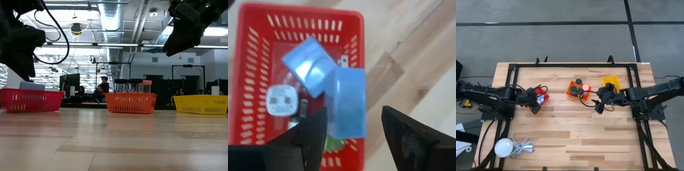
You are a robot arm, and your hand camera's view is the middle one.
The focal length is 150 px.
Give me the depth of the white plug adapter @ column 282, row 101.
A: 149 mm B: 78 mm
A
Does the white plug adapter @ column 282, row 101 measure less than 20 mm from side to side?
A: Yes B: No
B
